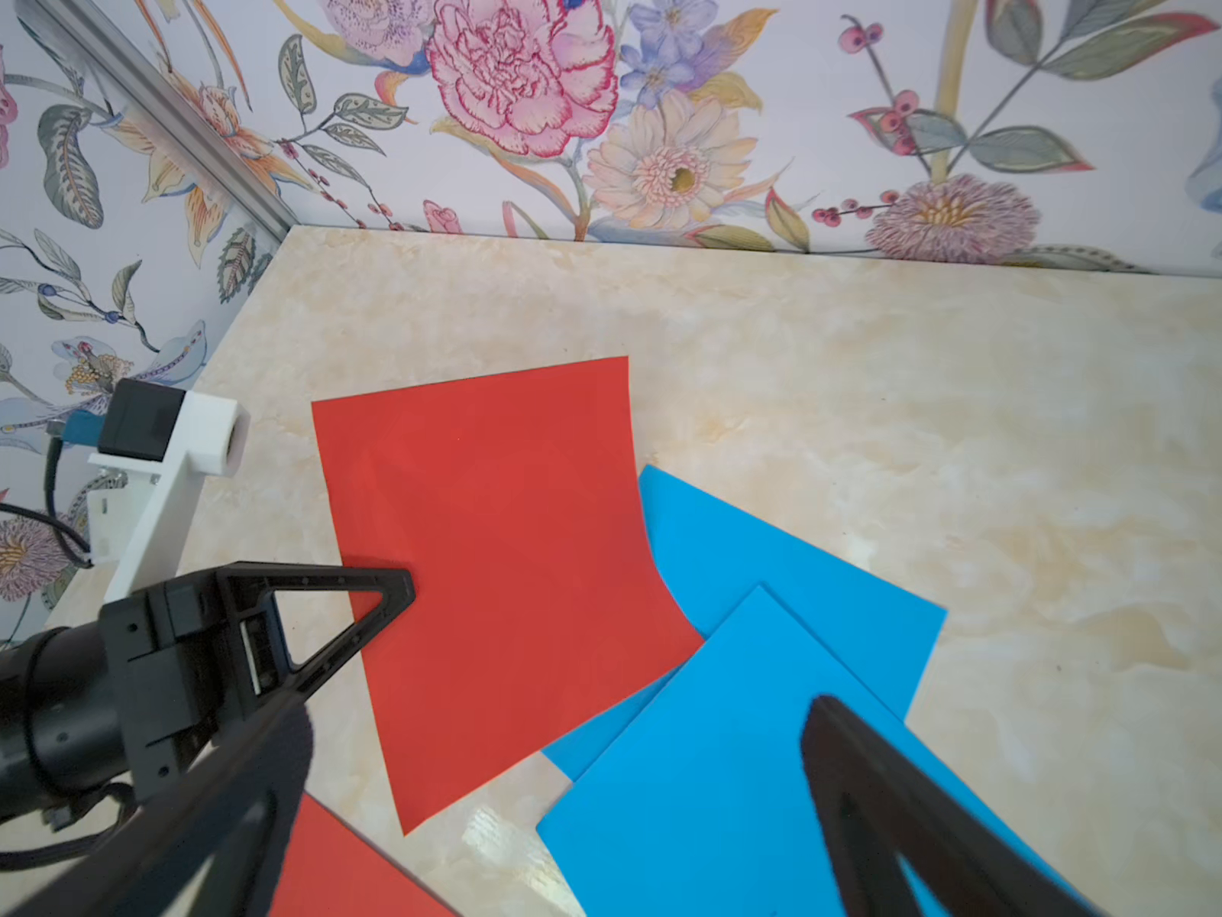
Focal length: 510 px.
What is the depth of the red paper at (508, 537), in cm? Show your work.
Actual size ≈ 19.1 cm
Opposite edges: (475, 379), (551, 742)
Apparent size = √((551 - 475)² + (742 - 379)²) = 371 px
Depth = focal length · actual size / apparent size = 510 · 19.1 / 371 = 26.3 cm
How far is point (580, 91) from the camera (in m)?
0.373
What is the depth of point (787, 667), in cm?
29.7
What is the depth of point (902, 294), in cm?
36.9
